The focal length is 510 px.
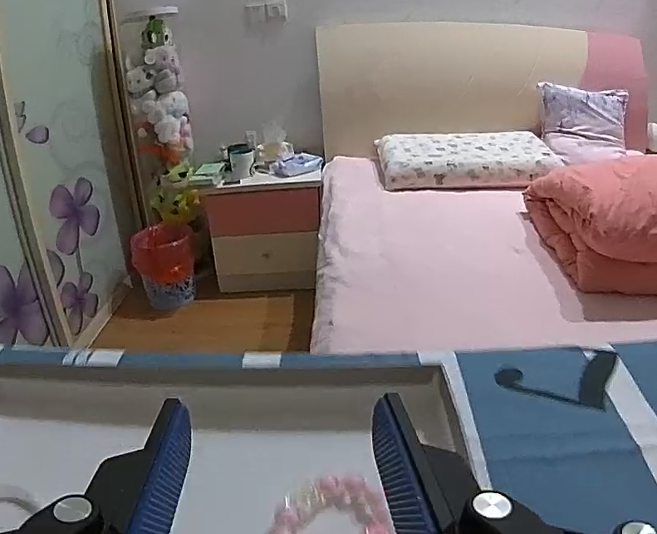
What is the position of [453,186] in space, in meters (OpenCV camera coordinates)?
(0.419, -0.268, 1.673)

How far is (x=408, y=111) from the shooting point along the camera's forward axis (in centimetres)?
199.0

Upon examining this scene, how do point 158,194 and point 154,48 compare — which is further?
point 158,194

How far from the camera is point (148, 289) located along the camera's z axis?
1926 millimetres

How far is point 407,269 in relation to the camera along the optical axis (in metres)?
1.183

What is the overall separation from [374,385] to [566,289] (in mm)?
909

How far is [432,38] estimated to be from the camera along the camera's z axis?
6.191 ft

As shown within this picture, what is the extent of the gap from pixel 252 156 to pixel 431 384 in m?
1.783

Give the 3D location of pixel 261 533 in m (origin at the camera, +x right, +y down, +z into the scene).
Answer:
(-0.031, 0.132, 0.228)

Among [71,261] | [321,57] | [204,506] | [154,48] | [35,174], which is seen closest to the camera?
[204,506]

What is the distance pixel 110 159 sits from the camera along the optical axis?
6.490 feet

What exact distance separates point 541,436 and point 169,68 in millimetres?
1940

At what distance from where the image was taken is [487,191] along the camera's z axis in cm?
165.3

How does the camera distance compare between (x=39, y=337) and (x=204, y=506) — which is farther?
(x=39, y=337)

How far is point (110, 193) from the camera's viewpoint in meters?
1.981

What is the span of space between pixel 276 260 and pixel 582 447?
1746 mm

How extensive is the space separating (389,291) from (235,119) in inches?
51.65

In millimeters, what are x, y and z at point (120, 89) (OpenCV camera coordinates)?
(-877, -768, 1976)

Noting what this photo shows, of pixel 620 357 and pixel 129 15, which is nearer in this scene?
pixel 620 357

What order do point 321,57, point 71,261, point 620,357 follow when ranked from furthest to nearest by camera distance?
1. point 321,57
2. point 71,261
3. point 620,357

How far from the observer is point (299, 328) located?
1789 millimetres

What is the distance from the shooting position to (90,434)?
0.962 ft

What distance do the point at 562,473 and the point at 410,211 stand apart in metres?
1.302
